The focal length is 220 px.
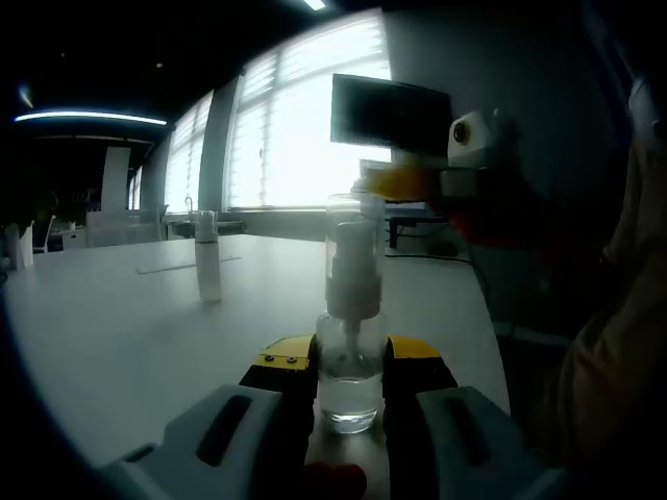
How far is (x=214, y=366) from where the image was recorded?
135mm

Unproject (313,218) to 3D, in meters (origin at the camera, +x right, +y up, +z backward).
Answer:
(-0.178, 0.169, -1.552)

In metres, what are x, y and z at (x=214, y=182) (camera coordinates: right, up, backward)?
(-1.414, 0.676, -2.180)

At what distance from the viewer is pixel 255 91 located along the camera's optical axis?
1862 mm

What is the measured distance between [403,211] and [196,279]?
90.0cm

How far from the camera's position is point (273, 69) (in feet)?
5.67

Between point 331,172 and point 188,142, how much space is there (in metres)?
2.90

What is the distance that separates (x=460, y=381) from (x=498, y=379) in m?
0.03

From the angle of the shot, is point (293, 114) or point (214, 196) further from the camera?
point (214, 196)

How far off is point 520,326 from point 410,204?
0.95m

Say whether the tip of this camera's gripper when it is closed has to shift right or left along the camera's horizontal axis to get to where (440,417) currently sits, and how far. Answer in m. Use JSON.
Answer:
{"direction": "right", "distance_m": 0.031}

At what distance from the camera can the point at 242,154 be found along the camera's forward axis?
1.95 m

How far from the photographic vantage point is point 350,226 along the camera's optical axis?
8.1 centimetres

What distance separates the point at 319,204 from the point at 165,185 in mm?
3669

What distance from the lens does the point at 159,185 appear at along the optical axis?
10.774 feet

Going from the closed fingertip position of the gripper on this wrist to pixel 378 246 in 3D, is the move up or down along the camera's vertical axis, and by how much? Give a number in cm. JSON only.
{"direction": "up", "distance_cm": 4.9}

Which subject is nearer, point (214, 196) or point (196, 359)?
point (196, 359)

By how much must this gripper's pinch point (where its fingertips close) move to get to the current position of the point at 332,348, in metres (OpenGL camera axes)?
(0.000, 0.005, 0.037)

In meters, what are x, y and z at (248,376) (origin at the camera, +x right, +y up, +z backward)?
(-0.035, -0.052, -0.069)

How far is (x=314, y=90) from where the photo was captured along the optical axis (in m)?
1.49

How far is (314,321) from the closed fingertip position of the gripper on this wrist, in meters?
0.12

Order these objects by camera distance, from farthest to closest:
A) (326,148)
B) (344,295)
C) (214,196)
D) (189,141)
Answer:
(189,141) > (214,196) > (326,148) > (344,295)

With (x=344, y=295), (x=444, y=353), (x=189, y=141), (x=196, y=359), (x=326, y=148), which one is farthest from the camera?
(x=189, y=141)

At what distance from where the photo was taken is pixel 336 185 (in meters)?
1.46

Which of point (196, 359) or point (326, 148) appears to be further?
point (326, 148)

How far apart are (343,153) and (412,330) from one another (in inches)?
54.52

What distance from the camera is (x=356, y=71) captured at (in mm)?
1283
